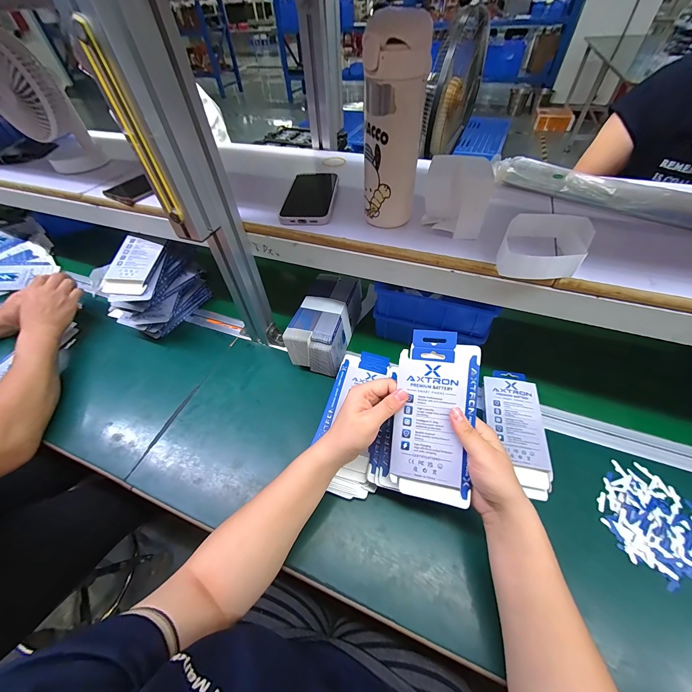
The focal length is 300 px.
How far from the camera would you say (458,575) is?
1.153 ft

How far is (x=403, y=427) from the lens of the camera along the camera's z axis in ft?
1.139

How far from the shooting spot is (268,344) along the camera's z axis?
583 mm

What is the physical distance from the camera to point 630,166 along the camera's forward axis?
0.704 meters

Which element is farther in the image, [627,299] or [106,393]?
[106,393]

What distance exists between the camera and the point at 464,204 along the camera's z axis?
0.347 meters

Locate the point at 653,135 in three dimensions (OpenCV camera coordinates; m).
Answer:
(0.686, -0.471, 0.663)

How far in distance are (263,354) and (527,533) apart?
1.542 ft

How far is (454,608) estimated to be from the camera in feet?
1.095

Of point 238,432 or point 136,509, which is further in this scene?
point 136,509

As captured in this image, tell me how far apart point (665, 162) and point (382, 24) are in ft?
2.651

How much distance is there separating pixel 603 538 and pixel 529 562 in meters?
0.167

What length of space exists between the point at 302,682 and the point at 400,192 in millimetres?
499

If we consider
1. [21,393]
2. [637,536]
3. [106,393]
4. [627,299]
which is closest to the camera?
[627,299]

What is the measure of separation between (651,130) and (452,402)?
85.1 centimetres

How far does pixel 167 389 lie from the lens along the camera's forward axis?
541mm

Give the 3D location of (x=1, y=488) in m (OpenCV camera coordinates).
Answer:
(-0.658, 0.273, 0.567)

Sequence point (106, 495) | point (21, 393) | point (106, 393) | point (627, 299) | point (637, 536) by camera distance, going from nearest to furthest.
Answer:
1. point (627, 299)
2. point (637, 536)
3. point (21, 393)
4. point (106, 393)
5. point (106, 495)

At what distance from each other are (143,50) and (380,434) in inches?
18.38

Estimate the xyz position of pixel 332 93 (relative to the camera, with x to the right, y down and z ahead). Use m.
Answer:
(-0.026, -0.471, 0.554)

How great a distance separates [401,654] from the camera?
0.413 metres

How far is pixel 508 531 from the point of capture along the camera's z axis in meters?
0.297

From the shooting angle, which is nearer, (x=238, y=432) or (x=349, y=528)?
(x=349, y=528)
